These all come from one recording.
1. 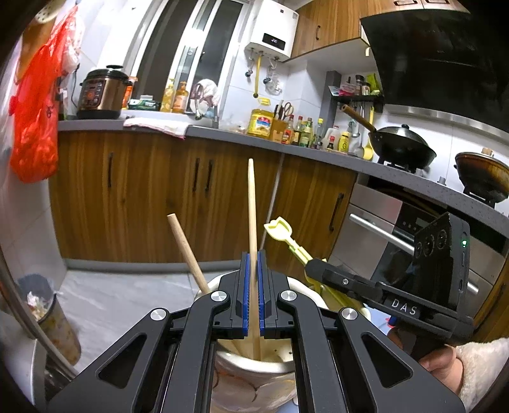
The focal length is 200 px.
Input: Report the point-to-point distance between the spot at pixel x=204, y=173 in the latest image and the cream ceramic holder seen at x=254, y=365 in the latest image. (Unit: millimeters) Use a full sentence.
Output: A straight line from the spot at pixel x=204, y=173 in the latest image to the cream ceramic holder seen at x=254, y=365 in the latest image would be 874 mm long.
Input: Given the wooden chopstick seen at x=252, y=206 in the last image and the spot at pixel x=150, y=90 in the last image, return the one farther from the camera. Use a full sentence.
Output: Checking the wooden chopstick seen at x=252, y=206 in the last image against the spot at pixel x=150, y=90 in the last image, the farther from the camera turns out to be the spot at pixel x=150, y=90 in the last image.
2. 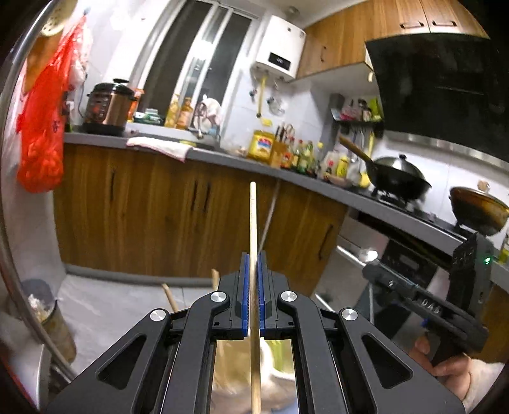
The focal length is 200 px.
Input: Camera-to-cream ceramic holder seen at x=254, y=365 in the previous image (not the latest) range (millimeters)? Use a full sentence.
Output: The distance between the lens and the cream ceramic holder seen at x=254, y=365 in the previous image (not the latest) is 68 mm.
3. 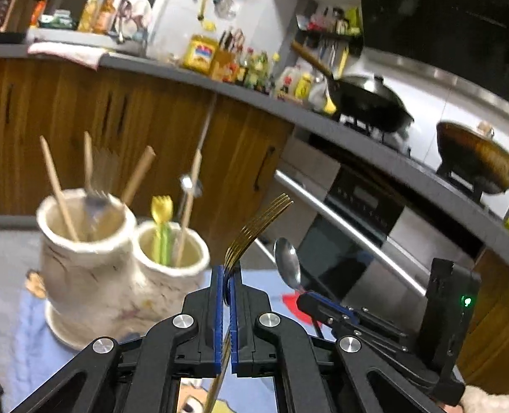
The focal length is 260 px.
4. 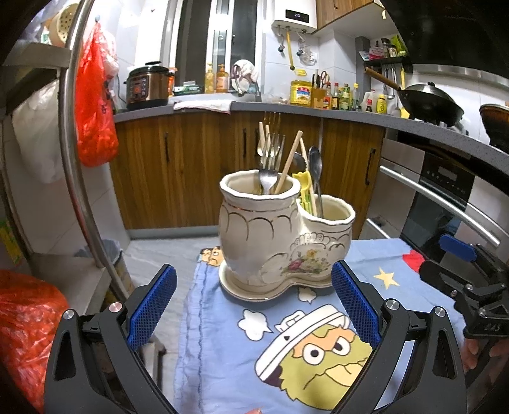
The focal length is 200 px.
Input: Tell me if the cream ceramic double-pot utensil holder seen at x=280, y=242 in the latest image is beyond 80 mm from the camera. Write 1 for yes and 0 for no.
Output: 1
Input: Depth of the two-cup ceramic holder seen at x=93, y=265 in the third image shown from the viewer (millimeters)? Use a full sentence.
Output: Relative to the camera, the two-cup ceramic holder seen at x=93, y=265 in the third image shown sits at a depth of 161 mm.
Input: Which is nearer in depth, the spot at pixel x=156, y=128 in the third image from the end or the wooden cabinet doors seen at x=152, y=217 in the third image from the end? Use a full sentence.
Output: Of the spot at pixel x=156, y=128 in the third image from the end and the wooden cabinet doors seen at x=152, y=217 in the third image from the end, the lower depth value goes to the wooden cabinet doors seen at x=152, y=217 in the third image from the end.
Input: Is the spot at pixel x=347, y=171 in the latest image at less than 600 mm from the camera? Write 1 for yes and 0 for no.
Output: 0
